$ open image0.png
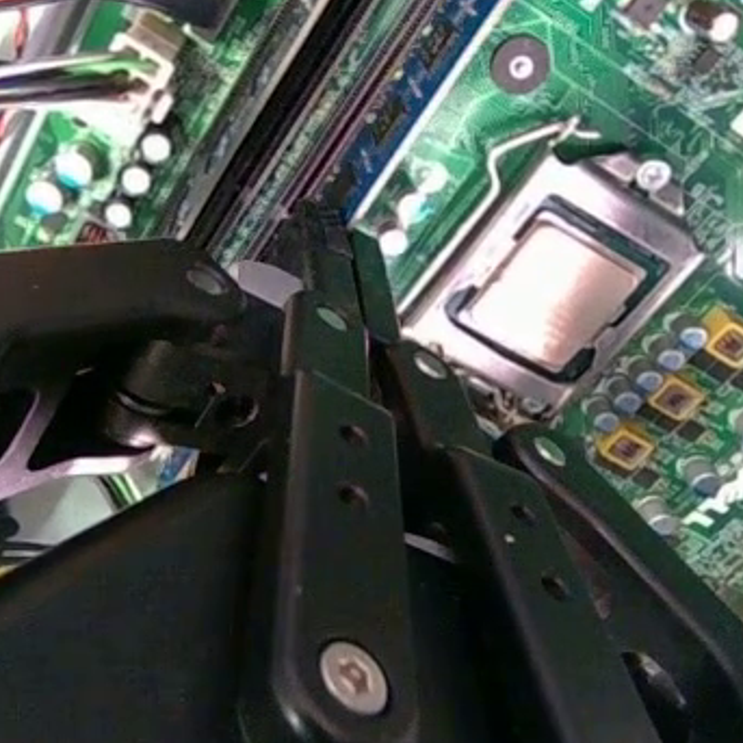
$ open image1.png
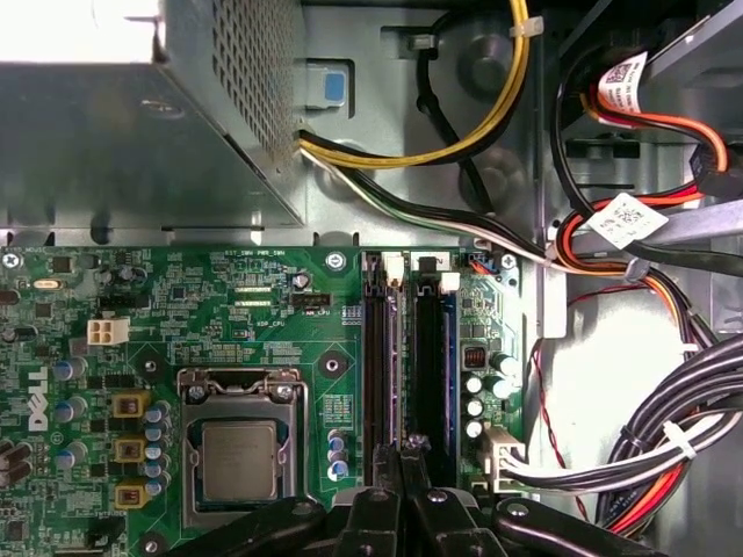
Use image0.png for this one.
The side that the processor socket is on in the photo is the right.
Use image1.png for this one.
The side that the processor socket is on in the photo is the left.
